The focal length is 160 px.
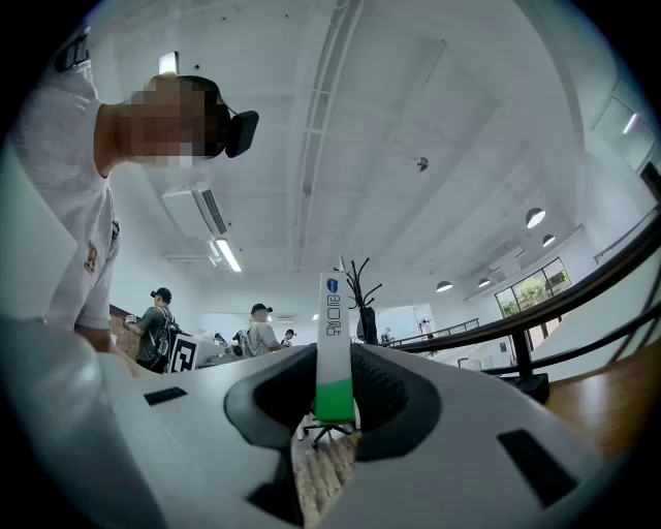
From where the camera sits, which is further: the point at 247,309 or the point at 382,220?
the point at 247,309

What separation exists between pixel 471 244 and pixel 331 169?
6247mm

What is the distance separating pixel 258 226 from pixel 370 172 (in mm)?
2891

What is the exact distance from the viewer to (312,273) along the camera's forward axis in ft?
18.817

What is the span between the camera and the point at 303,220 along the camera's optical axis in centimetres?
370.8

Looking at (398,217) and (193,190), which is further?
(398,217)

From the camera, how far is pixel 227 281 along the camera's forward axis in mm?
5061

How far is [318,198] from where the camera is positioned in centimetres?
330.0

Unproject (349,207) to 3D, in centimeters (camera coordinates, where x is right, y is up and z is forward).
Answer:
(42.7, 146.8, 359.2)

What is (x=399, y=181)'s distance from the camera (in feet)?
10.043

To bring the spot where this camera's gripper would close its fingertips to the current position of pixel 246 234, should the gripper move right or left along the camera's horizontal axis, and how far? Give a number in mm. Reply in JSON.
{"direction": "left", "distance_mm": 2249}

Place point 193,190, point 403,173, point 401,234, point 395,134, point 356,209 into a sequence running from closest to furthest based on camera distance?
point 193,190
point 395,134
point 403,173
point 356,209
point 401,234

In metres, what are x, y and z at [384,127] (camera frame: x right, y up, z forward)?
(0.916, 2.440, 2.095)

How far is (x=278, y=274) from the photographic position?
17.986 feet

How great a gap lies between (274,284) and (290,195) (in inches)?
132.28

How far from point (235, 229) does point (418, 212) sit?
192.56 inches

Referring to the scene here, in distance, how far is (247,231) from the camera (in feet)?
12.293

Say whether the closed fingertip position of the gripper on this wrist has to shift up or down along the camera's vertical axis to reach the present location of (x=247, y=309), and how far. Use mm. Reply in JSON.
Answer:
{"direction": "down", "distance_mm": 1361}

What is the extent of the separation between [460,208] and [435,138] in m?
2.429

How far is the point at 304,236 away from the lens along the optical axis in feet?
13.851

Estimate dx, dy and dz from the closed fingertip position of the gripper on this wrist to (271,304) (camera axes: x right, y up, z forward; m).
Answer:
(-2.087, -1.186, 5.040)

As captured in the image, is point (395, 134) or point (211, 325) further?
point (211, 325)

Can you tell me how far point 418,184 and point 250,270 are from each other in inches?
225.22

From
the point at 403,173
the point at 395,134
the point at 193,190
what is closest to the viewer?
the point at 193,190

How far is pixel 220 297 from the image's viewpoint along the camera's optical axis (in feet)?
15.932

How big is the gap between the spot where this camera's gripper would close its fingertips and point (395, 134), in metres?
3.426

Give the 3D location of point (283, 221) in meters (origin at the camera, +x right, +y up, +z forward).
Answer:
(-1.180, 1.146, 3.656)
